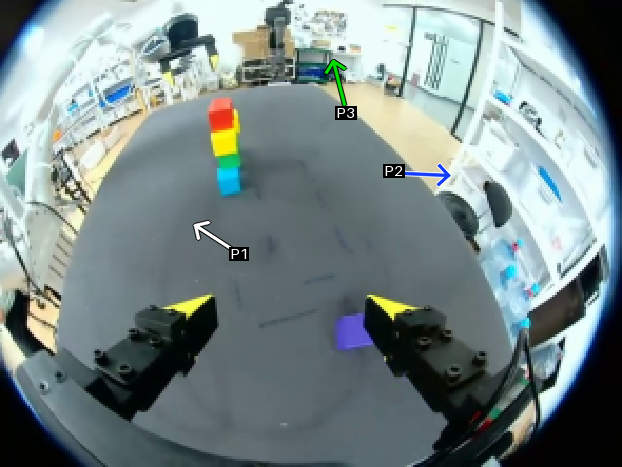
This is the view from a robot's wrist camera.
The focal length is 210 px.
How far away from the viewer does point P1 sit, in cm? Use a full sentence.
Point P1 lies at roughly 25.1 centimeters from the camera.
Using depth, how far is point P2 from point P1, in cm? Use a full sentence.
The direct distance between point P2 and point P1 works out to 163.6 centimeters.
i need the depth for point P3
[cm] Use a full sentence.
Relative to the camera, point P3 sits at a depth of 330.4 centimeters.
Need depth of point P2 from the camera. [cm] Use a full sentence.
Looking through the camera, point P2 is about 121.2 centimeters away.
